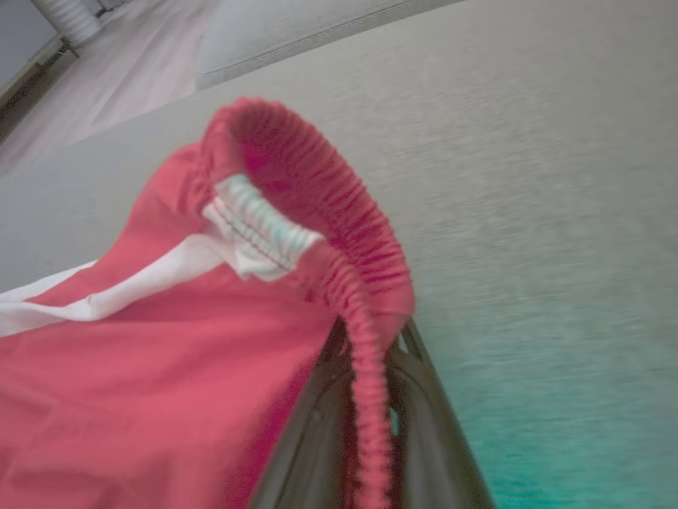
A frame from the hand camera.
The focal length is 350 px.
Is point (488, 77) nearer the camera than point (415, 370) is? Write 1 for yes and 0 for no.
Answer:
0
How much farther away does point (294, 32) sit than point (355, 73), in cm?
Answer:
21.4 cm
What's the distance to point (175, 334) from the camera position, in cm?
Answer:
14.2 cm
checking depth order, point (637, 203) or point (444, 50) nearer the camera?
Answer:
point (637, 203)
